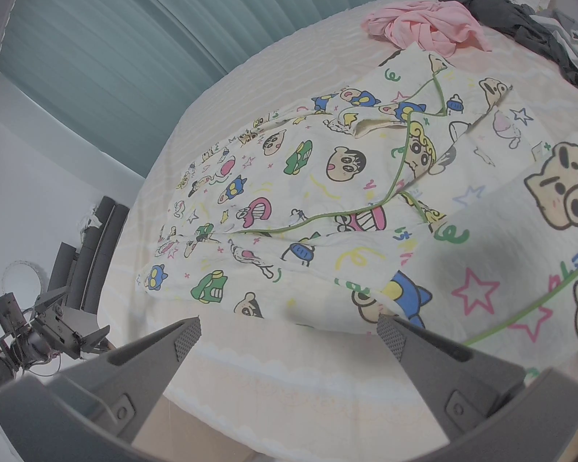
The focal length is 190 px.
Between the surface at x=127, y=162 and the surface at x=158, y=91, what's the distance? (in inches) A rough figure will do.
That's roughly 41 inches.
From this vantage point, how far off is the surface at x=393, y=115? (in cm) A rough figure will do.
Maybe 17 centimetres.
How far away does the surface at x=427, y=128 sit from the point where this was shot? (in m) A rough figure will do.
It's 0.13 metres away.
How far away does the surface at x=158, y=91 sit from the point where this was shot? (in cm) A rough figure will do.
It's 109 centimetres away.
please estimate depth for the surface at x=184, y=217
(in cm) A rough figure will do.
33 centimetres.
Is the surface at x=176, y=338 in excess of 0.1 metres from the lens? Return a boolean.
false
